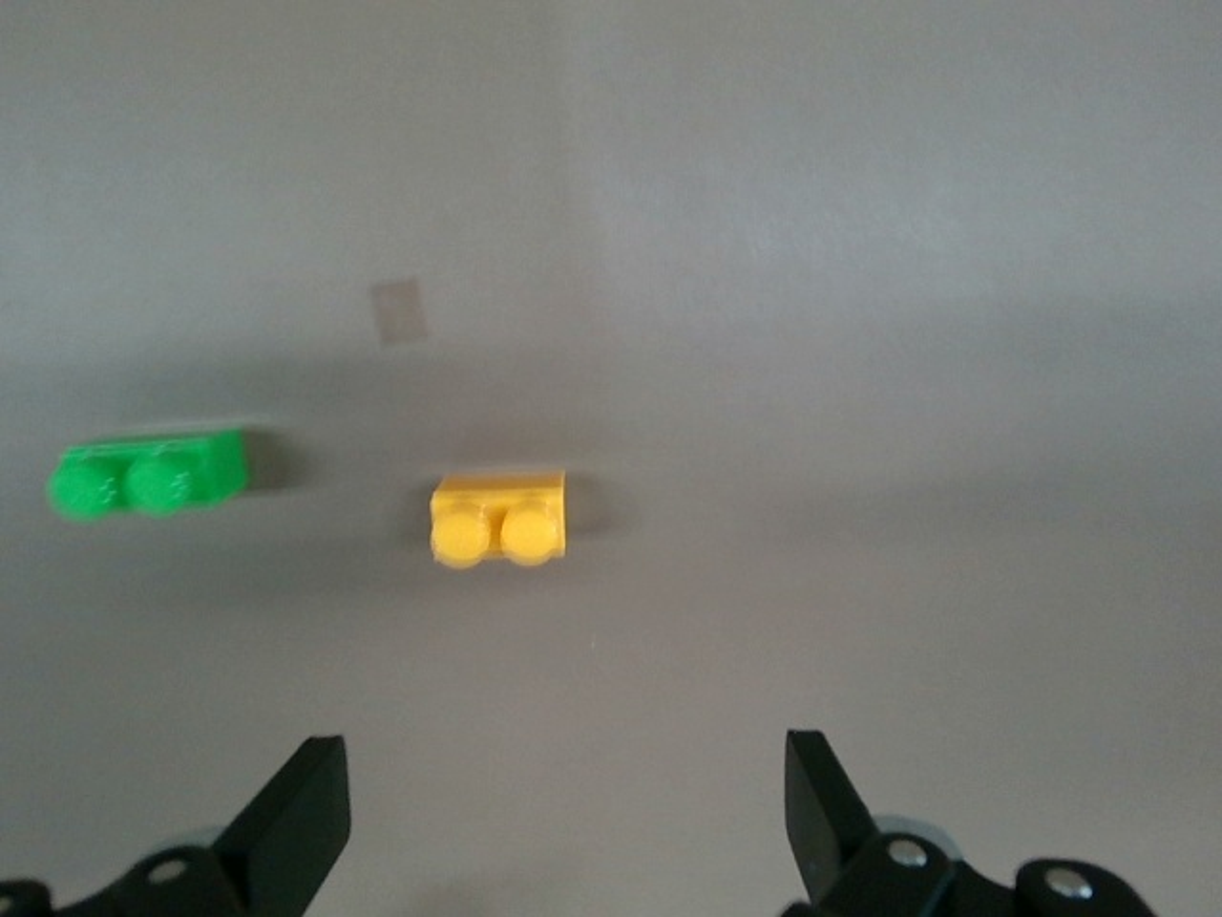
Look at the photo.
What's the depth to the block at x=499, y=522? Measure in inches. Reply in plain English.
From the lens, the block at x=499, y=522 is about 14.0 in away.
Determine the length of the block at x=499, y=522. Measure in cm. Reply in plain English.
From one end to the other, the block at x=499, y=522 is roughly 6.3 cm.
